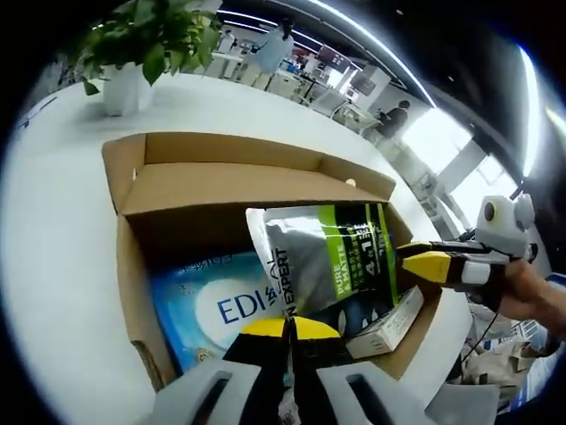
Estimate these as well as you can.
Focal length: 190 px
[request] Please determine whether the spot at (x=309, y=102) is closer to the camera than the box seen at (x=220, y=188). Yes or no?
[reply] No.
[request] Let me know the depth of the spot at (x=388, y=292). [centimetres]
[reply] It's about 16.2 centimetres away.
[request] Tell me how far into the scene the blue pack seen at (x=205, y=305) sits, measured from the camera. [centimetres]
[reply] Close to 11.3 centimetres.
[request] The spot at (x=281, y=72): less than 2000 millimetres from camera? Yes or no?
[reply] No.
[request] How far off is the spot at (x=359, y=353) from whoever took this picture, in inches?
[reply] 5.2 inches, roughly.
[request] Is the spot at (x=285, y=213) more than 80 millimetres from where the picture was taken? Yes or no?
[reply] Yes.
